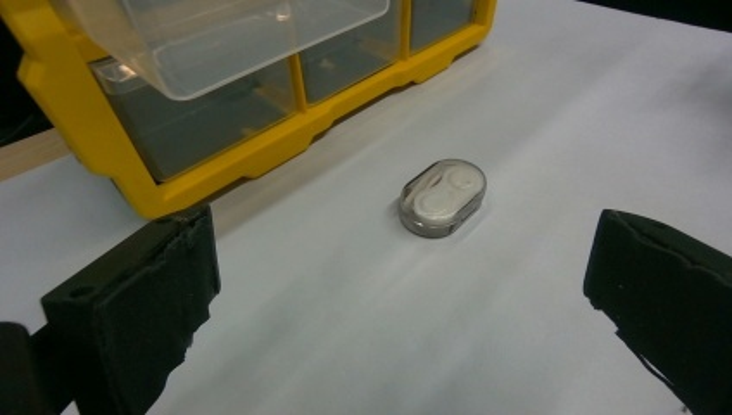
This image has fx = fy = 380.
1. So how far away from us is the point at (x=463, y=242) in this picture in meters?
about 0.232 m
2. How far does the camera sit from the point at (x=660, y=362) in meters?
about 0.071 m
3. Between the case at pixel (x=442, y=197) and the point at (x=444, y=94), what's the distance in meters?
about 0.160 m
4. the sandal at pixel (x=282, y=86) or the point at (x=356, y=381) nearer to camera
not found
